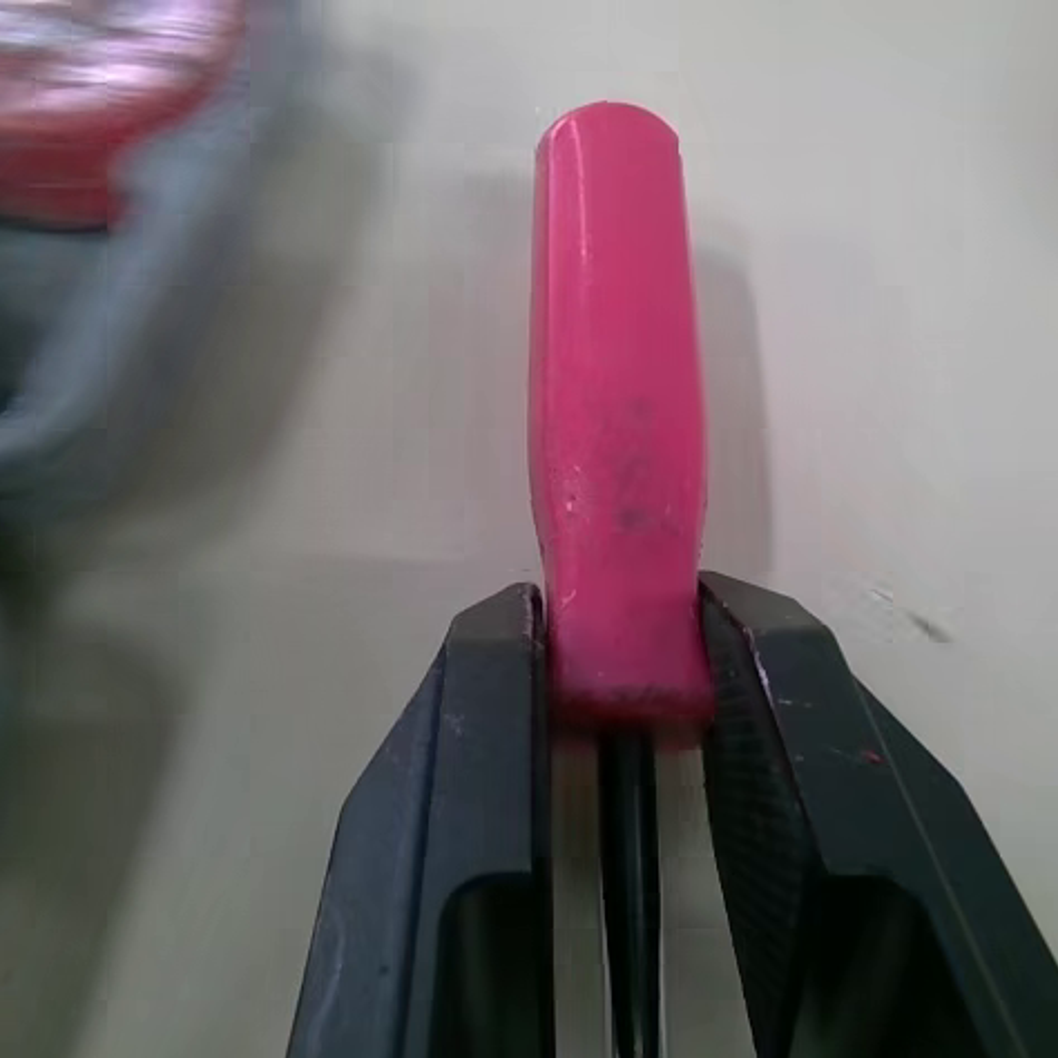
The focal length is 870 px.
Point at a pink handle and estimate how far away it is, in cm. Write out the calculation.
Pixel: (617, 407)
Edge pixels: (530, 421), (702, 416)
Size in the image = sqrt((702 - 530)^2 + (421 - 416)^2) = 172 px
Physical size: about 2.0 cm
Depth = focal length * physical size / size in the image = 870 * 2.0 / 172 = 10.1 cm
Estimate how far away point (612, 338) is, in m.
0.10
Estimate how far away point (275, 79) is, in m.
0.14
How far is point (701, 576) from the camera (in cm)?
9.7
